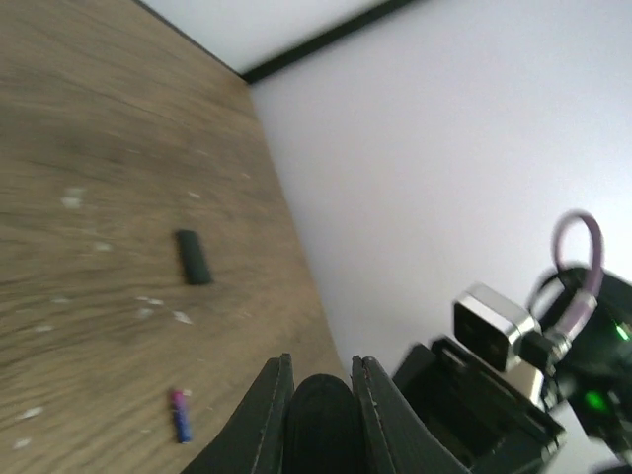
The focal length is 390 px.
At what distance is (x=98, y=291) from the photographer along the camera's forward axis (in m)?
0.307

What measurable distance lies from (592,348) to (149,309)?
1.179 ft

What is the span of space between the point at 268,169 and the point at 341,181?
156 mm

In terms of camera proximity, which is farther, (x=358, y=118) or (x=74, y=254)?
(x=358, y=118)

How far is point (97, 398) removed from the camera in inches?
10.87

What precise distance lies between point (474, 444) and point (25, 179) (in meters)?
0.368

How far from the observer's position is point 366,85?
2.594ft

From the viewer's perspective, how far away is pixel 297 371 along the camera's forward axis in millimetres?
584

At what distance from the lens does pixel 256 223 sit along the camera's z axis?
0.623 metres

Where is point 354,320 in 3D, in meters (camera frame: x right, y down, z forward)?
(0.071, 0.168, 0.816)

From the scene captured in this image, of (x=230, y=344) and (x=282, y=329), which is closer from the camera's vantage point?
(x=230, y=344)

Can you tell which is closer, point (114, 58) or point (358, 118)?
point (114, 58)

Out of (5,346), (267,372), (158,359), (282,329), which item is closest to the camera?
(267,372)

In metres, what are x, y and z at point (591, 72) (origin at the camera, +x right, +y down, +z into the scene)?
(0.483, -0.299, 0.682)

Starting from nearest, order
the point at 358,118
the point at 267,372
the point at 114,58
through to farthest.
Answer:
1. the point at 267,372
2. the point at 114,58
3. the point at 358,118

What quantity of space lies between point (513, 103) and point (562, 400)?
0.592 m

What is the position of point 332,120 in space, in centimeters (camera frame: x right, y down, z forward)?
(2.6, -25.1, 81.3)

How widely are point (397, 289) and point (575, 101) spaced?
475mm

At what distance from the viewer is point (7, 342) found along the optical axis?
0.235 m

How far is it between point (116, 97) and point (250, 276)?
0.899 ft

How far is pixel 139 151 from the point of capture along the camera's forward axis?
16.24 inches

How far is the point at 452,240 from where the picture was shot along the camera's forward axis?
0.760 m

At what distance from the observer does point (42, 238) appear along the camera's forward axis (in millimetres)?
278
